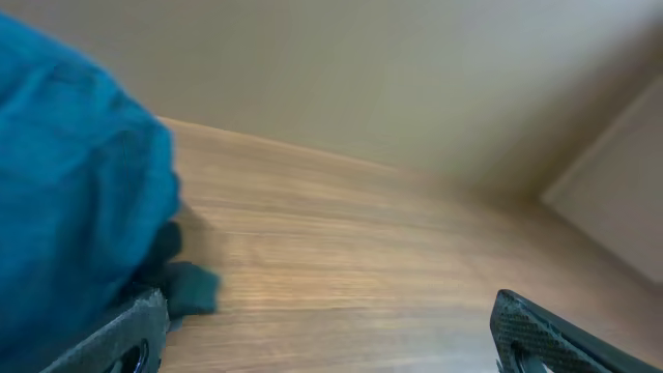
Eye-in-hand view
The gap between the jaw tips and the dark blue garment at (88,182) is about 16.4 centimeters.
